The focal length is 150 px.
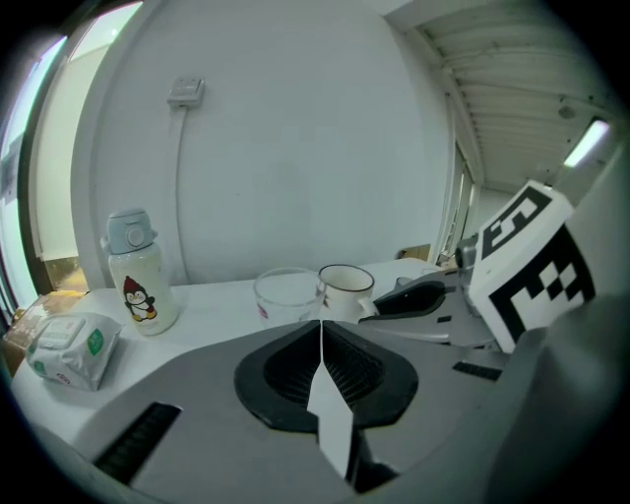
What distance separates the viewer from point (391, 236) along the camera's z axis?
77.1 centimetres

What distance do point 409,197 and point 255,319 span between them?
37.09 inches

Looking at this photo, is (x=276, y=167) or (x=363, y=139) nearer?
(x=276, y=167)

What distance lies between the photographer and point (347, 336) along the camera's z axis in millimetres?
83

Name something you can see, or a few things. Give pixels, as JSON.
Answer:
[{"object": "glass mug", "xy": [287, 293]}]

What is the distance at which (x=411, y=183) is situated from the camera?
2.460 feet

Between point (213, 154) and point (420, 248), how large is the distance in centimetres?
131.2

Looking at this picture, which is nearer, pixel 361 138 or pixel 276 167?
pixel 276 167

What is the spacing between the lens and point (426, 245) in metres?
1.087

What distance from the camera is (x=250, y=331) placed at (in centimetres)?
19.8

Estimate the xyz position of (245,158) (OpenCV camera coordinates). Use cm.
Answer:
(-19.7, -25.2, 34.6)

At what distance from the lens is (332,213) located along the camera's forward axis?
534mm

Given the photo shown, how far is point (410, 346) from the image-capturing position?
66 mm

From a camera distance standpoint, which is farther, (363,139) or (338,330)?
(363,139)

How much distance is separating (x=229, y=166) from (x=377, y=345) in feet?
1.533

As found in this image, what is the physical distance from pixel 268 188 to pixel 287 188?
0.061m

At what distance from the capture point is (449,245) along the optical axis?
279.6 centimetres

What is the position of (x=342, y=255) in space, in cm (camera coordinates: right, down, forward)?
(10.3, 2.0, 62.0)
